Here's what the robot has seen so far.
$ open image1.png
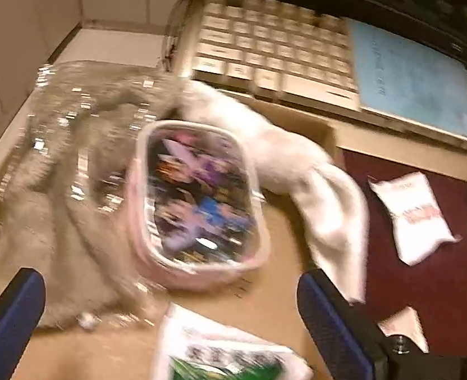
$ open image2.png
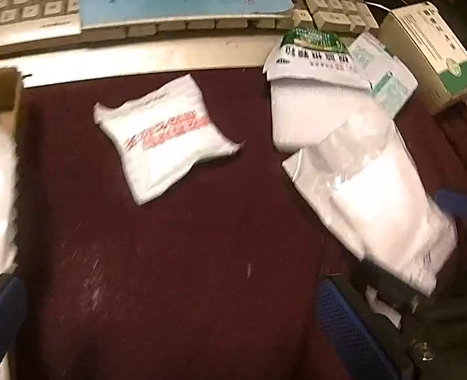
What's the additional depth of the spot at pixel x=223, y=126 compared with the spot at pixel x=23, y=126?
Roughly 45 millimeters
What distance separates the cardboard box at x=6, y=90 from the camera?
Roughly 185 millimeters
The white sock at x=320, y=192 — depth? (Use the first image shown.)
Roughly 202 millimeters
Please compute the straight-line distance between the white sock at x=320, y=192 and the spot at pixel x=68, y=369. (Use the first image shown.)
Roughly 174 millimeters
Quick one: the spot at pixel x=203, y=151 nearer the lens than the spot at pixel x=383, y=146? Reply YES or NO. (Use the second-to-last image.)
YES
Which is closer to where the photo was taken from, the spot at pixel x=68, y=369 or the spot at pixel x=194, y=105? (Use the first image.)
The spot at pixel x=68, y=369
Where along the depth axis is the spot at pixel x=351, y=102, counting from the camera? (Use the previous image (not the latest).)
Roughly 293 millimeters
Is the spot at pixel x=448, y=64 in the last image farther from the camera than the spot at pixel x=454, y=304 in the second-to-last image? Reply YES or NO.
YES
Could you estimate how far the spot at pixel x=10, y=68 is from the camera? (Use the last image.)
Roughly 177 millimeters
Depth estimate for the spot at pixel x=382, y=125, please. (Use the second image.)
Roughly 237 millimeters
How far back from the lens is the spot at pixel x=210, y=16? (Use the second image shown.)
Roughly 246 millimeters
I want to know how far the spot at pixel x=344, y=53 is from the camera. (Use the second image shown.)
Roughly 250 millimeters
